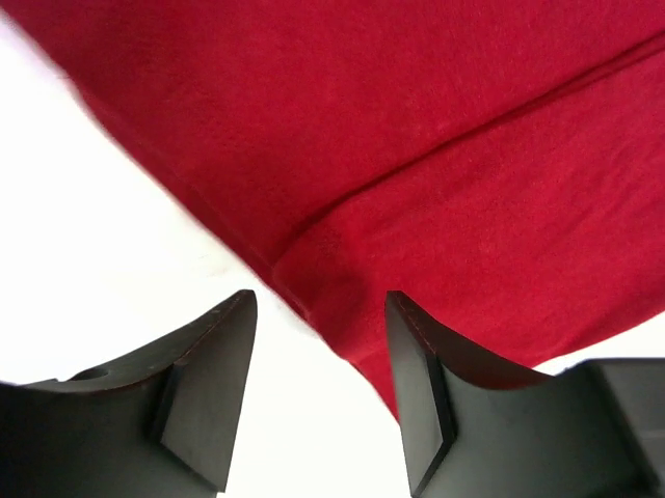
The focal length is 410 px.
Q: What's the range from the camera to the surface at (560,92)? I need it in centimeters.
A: The camera is 15.3 cm from the surface at (560,92).
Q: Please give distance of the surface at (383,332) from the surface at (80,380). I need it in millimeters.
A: It's about 143 mm.
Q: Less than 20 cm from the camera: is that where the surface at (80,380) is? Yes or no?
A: Yes.
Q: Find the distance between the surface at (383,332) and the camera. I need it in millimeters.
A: Looks like 194 mm.
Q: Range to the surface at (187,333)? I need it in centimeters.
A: It's about 10.0 cm away.
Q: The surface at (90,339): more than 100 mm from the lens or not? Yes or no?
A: Yes.
